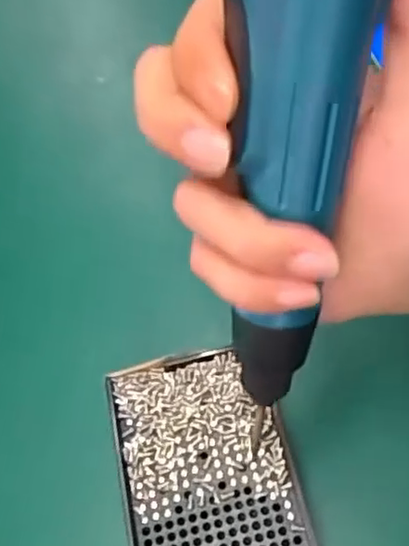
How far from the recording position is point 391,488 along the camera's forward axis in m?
0.326

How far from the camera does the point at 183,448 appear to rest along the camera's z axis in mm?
332

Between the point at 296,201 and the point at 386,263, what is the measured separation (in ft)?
0.144

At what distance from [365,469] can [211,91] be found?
23.8 centimetres

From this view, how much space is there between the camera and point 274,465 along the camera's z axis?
0.318 meters

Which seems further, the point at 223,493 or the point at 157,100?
the point at 223,493

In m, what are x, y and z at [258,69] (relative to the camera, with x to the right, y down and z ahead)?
(0.015, -0.056, 0.176)

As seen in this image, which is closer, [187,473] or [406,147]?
[406,147]

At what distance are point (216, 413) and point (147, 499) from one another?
0.057 meters

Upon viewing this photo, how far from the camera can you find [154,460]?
0.331m

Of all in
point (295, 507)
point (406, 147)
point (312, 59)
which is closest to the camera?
point (312, 59)

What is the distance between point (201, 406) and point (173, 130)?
0.642 feet

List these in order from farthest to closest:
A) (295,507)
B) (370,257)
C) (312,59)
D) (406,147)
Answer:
(295,507) → (370,257) → (406,147) → (312,59)

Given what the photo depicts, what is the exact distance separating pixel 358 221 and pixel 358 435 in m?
0.175

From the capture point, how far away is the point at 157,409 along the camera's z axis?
346 millimetres

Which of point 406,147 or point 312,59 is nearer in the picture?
point 312,59

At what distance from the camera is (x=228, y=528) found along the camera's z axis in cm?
30.6

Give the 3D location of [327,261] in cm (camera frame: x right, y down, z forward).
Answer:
(3.9, -0.3, 19.2)

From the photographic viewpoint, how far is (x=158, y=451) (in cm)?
33.3

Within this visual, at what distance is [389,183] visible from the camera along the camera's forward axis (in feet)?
0.648

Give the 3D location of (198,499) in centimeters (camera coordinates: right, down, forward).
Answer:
(-0.3, 11.7, 31.6)

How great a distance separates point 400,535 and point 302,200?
0.214 m

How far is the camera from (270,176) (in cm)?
19.1
